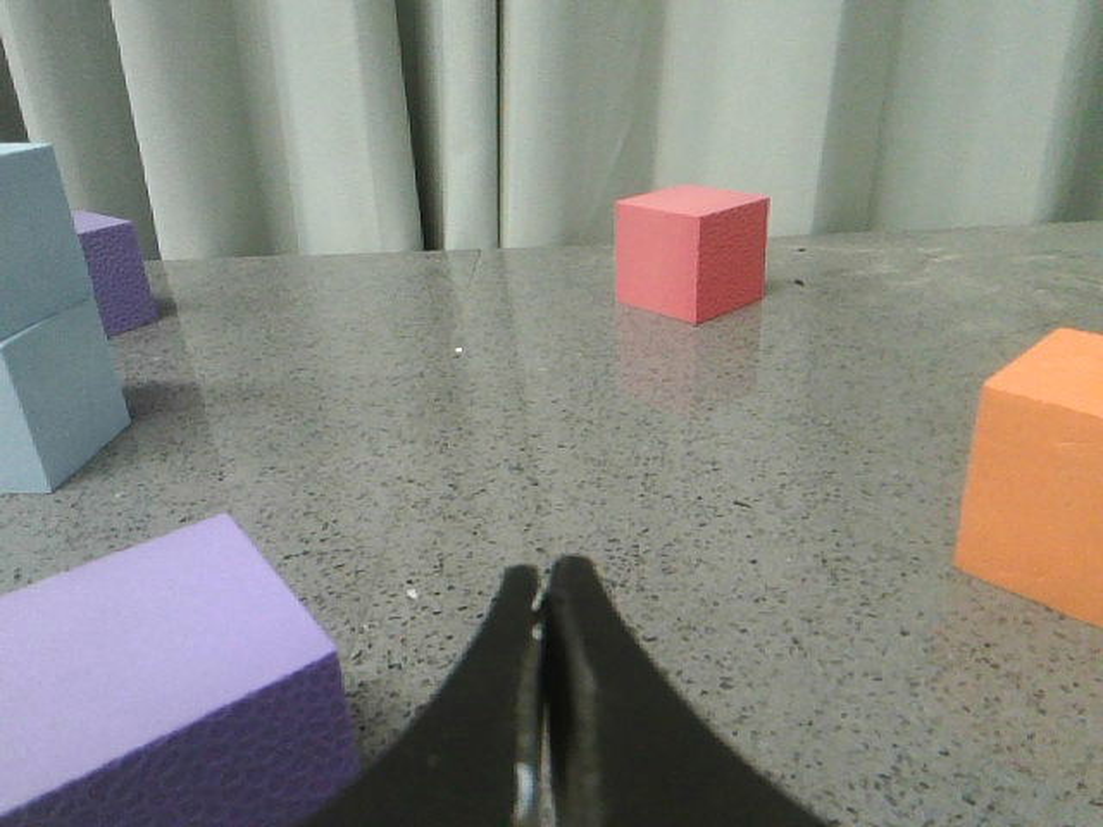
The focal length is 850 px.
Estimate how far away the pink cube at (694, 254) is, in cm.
47.4
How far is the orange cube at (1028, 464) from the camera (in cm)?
24.4
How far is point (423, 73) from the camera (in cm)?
59.7
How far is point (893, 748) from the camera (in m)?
0.198
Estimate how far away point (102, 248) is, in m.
0.473
